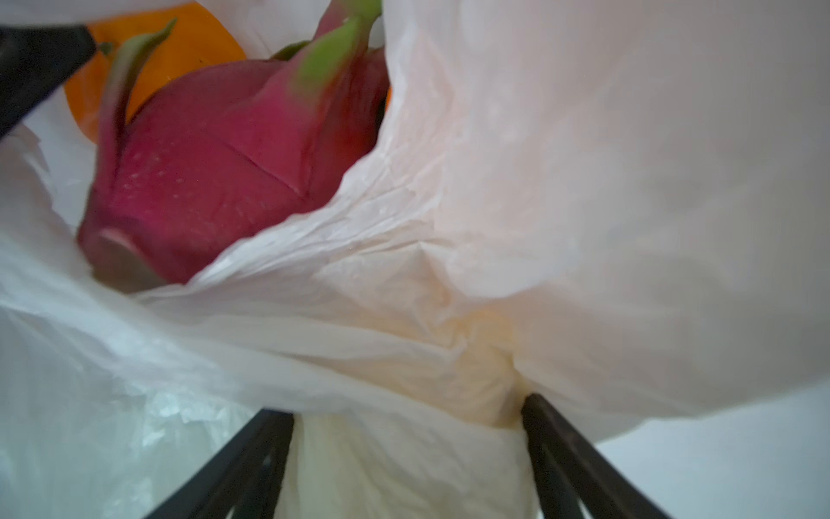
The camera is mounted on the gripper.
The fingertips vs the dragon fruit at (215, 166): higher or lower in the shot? Lower
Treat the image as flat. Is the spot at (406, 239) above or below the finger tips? Above
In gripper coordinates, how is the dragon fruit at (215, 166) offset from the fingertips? Left by 5.1 cm, then up by 7.0 cm, then forward by 2.0 cm
